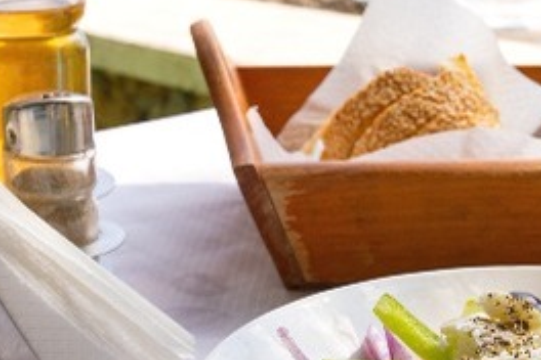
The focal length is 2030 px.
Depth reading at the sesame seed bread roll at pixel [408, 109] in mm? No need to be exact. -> Depth: 993 millimetres.
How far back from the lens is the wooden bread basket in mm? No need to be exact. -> Estimated at 875 millimetres.
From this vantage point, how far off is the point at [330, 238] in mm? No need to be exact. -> Approximately 883 millimetres.
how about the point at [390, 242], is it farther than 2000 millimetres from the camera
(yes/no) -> no
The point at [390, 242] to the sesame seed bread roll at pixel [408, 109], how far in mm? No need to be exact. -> Just about 122 millimetres.
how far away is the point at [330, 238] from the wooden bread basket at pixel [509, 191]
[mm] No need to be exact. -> Estimated: 80 millimetres.
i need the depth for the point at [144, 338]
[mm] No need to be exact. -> Somewhere near 794 millimetres.
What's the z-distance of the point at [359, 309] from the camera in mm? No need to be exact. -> Around 793 millimetres.
